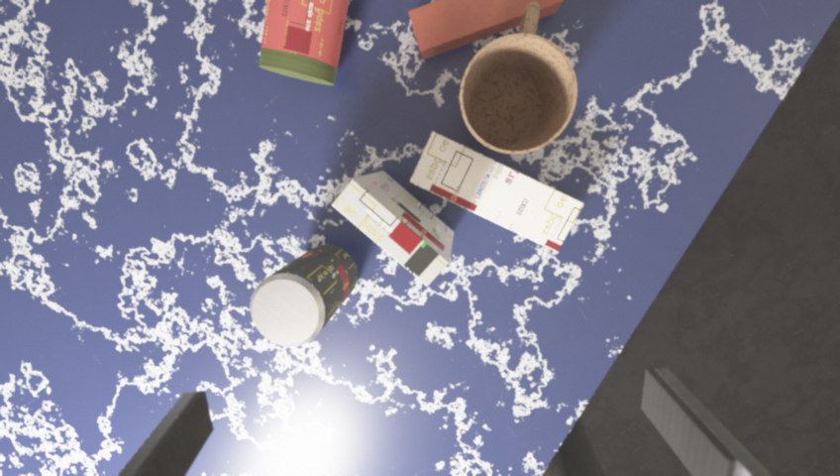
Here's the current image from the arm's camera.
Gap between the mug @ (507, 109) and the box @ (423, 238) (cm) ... 8.3
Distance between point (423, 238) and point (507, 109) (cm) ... 17.4
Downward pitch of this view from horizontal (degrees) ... 77
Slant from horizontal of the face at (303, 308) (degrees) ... 0
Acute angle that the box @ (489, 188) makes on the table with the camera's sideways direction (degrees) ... 25
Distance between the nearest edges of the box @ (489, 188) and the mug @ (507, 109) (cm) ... 0.9
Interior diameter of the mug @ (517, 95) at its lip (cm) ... 8.1
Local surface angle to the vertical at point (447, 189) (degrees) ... 90
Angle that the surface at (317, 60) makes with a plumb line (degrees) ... 42
